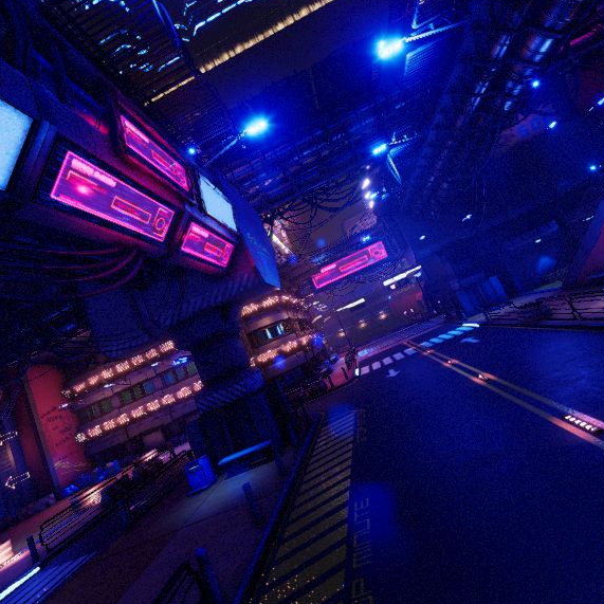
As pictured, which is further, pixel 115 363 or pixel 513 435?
pixel 115 363

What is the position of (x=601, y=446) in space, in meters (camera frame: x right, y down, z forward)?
(5.87, 2.83, 6.67)

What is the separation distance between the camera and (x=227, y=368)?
17.0m

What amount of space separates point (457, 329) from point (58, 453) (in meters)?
38.1

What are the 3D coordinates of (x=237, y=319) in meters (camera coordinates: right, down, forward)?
(-3.57, 0.97, 18.83)

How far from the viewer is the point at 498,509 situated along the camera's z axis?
245 inches

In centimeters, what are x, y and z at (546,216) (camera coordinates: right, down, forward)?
(2361, -831, 3237)

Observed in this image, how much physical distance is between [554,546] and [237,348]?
1496 centimetres

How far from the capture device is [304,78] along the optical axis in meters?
20.8

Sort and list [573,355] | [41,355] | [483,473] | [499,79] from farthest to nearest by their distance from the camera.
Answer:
[41,355] > [499,79] > [573,355] > [483,473]

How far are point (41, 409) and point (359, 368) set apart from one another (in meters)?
29.9

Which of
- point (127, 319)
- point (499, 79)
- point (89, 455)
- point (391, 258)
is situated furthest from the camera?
point (391, 258)

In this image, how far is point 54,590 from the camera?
10924mm

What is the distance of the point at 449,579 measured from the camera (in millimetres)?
5255

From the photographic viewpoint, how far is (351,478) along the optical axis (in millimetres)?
10053

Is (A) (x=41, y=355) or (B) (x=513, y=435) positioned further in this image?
(A) (x=41, y=355)

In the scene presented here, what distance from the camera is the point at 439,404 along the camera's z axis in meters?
13.0

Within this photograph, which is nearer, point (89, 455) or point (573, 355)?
point (573, 355)

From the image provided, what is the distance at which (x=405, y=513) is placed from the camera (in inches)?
288

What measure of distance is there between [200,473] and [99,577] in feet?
15.7

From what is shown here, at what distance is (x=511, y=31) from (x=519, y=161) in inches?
1075

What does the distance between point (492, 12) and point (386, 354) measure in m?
26.7

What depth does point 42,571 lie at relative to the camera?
45.6 feet
